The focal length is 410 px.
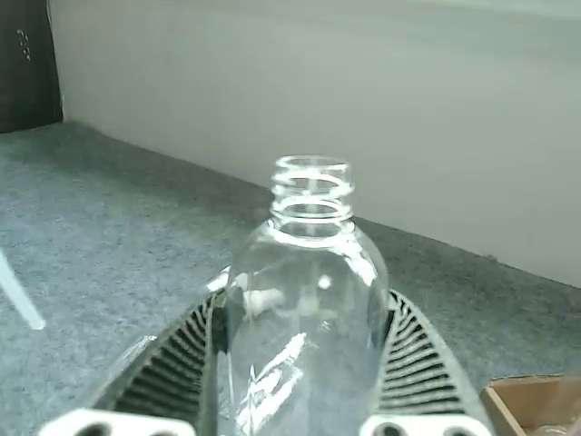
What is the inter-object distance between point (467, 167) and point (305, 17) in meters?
0.240

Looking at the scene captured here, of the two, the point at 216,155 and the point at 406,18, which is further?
the point at 216,155

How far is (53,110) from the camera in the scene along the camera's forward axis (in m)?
0.690

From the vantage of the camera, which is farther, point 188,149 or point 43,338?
point 188,149

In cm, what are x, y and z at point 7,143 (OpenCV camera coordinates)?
(-42.4, -10.9, 59.1)

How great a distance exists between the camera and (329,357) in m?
0.108

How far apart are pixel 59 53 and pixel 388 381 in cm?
75.8

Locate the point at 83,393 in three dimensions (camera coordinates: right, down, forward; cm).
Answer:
(-13.1, 10.6, 24.8)

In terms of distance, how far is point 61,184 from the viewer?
0.492 meters

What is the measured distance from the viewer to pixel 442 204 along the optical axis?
17.86 inches

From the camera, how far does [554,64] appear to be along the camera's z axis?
14.28 inches

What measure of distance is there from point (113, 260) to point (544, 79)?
42.2cm

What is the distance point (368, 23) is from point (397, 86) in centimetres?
7.1

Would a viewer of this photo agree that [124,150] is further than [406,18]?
Yes

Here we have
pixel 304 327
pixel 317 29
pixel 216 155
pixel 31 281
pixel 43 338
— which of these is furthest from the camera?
pixel 216 155

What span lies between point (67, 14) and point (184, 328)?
69.8 cm

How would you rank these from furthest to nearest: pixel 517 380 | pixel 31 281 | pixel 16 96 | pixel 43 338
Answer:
pixel 16 96 → pixel 31 281 → pixel 43 338 → pixel 517 380

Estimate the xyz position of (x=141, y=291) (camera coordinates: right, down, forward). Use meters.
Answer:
(-0.132, 0.060, 0.338)

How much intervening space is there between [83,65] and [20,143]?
15.3 centimetres

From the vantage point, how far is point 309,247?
0.333 feet

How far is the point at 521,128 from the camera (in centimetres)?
39.2

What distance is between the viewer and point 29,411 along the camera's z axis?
23.4 cm

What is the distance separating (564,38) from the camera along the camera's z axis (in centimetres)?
35.3
